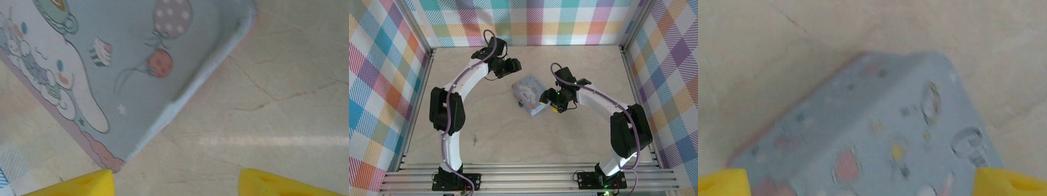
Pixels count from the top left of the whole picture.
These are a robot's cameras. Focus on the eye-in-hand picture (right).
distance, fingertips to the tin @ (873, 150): 78 millimetres
